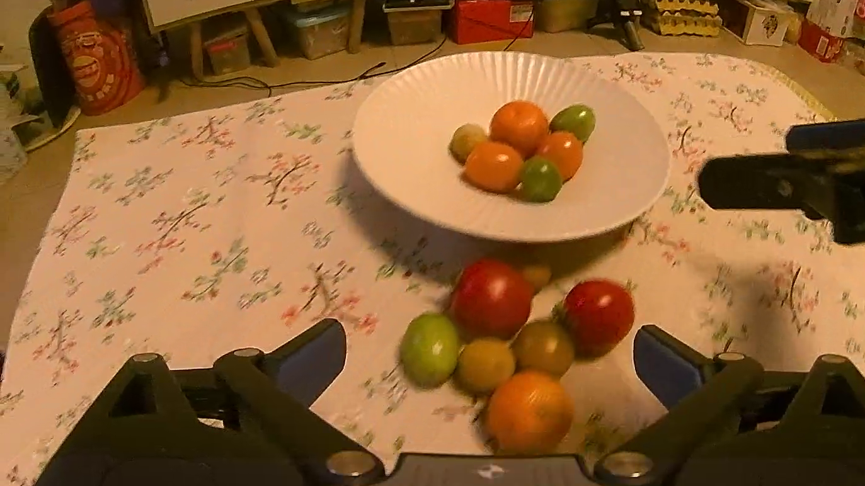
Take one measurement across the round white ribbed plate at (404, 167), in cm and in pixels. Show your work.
Actual size: about 20.3 cm
Edges: (352, 136), (670, 159)
Apparent size = sqrt((670 - 352)^2 + (159 - 136)^2) = 319 px
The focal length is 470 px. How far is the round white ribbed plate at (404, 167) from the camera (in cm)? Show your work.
Distance = focal length * actual size / apparent size = 470 * 20.3 / 319 = 29.9 cm
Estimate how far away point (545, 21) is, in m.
1.261
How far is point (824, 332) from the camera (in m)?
0.234
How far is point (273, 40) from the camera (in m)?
1.102
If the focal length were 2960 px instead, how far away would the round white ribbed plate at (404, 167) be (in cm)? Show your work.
Distance = focal length * actual size / apparent size = 2960 * 20.3 / 319 = 188.4 cm
